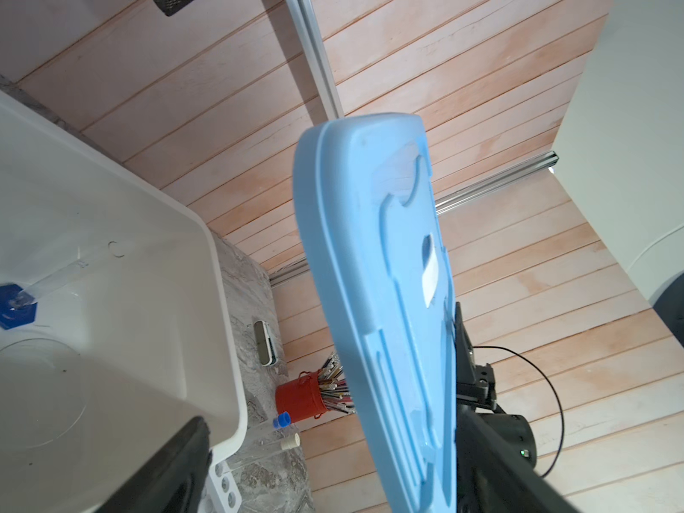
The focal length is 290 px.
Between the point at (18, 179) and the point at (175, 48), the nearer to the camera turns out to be the point at (18, 179).
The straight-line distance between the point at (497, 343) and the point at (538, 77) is 604 mm.
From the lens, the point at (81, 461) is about 275 mm away.
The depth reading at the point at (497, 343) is 781 mm.
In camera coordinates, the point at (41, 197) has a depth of 222 mm.
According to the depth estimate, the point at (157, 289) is 321 mm from the camera.
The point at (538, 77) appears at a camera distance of 673 mm.
